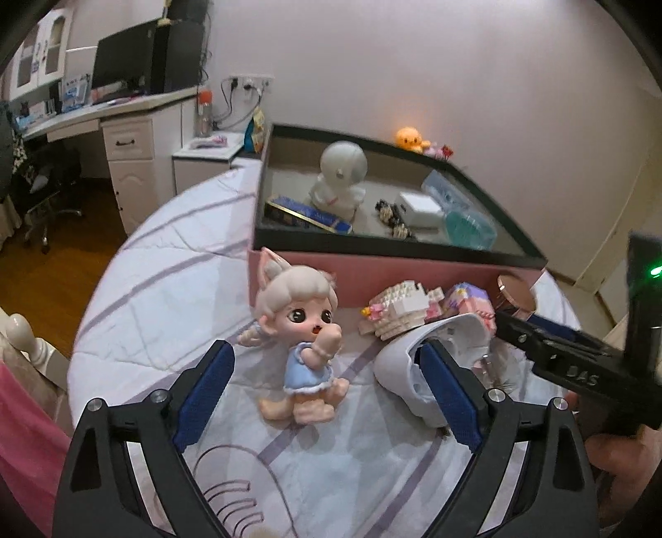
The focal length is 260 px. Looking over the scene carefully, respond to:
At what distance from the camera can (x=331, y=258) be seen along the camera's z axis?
0.139 metres

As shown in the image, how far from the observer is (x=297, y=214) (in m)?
0.207

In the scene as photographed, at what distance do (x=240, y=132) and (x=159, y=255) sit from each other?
4.399ft

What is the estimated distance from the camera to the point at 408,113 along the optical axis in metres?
1.130

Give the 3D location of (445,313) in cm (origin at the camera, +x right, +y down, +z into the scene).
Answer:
(7.8, 2.6, 15.1)

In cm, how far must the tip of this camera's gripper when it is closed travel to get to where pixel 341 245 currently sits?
5.0

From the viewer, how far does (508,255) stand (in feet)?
0.550

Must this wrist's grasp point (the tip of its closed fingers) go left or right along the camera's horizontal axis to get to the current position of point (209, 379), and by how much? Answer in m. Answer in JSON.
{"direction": "left", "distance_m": 0.042}

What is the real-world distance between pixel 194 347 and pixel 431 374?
121 mm

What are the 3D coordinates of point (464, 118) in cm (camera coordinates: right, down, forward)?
(79.5, -88.0, 109.9)

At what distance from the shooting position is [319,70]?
0.991 m

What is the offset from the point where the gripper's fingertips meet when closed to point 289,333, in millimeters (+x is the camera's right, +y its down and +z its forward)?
(-16, -8, -19)

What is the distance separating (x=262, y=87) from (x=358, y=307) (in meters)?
1.364

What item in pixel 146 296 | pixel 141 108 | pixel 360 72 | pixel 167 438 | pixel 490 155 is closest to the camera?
pixel 167 438

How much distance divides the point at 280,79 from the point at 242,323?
136.3cm

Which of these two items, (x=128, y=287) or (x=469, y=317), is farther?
(x=128, y=287)

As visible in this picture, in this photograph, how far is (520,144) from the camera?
1128 millimetres

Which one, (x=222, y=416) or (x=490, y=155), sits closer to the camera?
(x=222, y=416)

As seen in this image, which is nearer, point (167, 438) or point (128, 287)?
point (167, 438)

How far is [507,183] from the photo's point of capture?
1.339 metres

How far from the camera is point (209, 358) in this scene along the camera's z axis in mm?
87

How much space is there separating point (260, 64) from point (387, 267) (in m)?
1.387

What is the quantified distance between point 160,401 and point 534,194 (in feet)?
7.048

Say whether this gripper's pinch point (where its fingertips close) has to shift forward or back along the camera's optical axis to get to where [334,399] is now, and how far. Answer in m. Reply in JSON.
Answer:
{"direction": "back", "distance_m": 0.024}

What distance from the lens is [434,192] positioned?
0.990 feet

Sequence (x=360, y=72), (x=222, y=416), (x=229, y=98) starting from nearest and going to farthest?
(x=222, y=416)
(x=360, y=72)
(x=229, y=98)

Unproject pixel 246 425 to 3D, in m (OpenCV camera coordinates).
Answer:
(-0.038, 0.074, 0.103)
